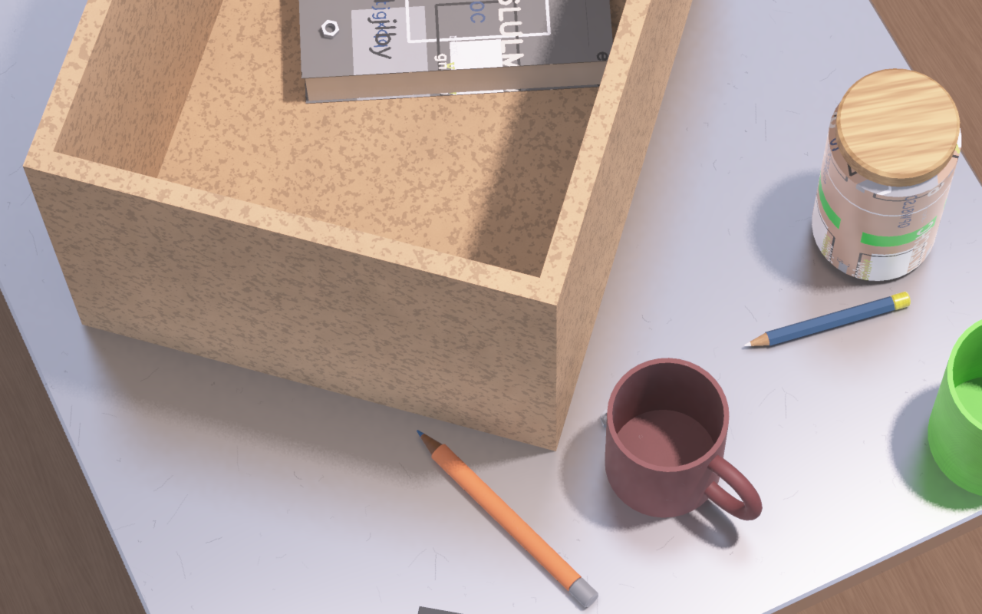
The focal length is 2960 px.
### If I'm looking through this camera, how far away is the pencil at (832,320)? Report lengths in feet. Format: JSON
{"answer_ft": 5.9}

### Estimate how far from the lens the surface at (657,67) is. Report lengths in feet. Format: JSON
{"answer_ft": 5.8}

### How far does the jar at (886,174) lie from the point of view of this shot? Report lengths in feet. Format: JSON
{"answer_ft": 5.5}

### Estimate depth: the nut at (330,24). Report lengths in feet. Format: JSON
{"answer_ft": 6.0}

### Estimate the distance from the camera to the mug at (673,442). Report lengths in feet. Format: JSON
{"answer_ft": 5.8}

### How far does the surface at (503,377) lie from the point of view of this shot? Report lengths in feet. Format: JSON
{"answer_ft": 5.5}

### I need to know if the surface at (593,527) is closer than 3 feet to the camera. Format: JSON
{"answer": false}

### Need depth of the surface at (762,490) from the camera. Report lengths in feet. Format: JSON
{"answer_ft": 5.7}

